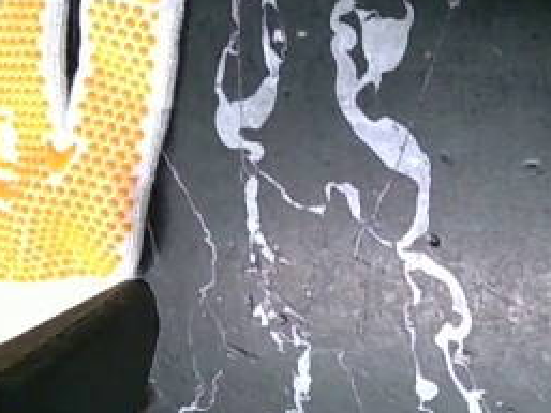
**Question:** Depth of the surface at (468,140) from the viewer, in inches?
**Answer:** Its depth is about 8.2 in.

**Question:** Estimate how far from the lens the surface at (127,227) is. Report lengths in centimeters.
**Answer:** It's roughly 25.8 cm from the lens.

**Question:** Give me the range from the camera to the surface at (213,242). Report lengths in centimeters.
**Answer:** That's 25.9 cm.

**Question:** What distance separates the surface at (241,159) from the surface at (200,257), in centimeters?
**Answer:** Just about 3.7 cm.

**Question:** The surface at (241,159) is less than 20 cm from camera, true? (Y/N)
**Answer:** N.

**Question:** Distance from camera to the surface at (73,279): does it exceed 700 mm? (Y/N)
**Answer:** N.

